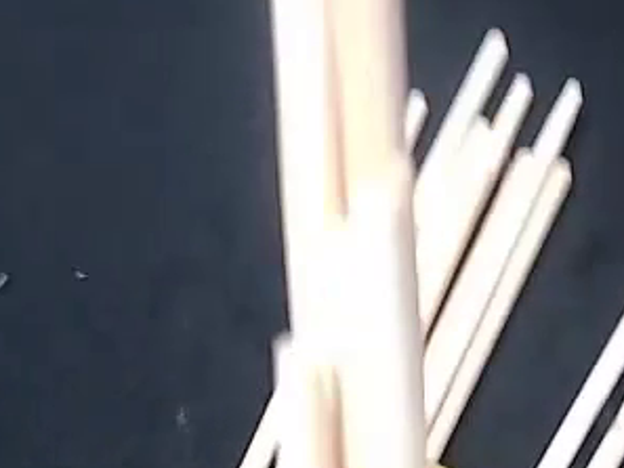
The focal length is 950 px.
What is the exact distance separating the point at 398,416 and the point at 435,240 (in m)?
0.143

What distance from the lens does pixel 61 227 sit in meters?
0.262

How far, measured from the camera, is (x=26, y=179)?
271mm

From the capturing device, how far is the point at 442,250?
0.235m

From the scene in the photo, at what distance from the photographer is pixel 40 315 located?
0.828ft

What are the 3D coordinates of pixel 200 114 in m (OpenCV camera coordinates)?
(-0.030, -0.032, 0.267)

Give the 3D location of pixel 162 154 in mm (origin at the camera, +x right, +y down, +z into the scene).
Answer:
(-40, -21, 265)

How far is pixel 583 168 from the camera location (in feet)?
0.776

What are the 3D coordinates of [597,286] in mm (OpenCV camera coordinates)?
(68, 12, 223)

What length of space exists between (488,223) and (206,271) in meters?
0.072

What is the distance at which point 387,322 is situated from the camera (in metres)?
0.096

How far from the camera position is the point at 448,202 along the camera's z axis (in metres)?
0.240

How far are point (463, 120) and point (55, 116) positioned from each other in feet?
0.373

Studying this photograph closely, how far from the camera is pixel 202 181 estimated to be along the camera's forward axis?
0.258 m

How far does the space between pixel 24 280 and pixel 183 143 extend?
0.055 meters

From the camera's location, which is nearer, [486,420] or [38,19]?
[486,420]

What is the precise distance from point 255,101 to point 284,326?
0.066 m

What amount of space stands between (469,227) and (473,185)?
1.1cm

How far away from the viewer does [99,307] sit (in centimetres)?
25.0
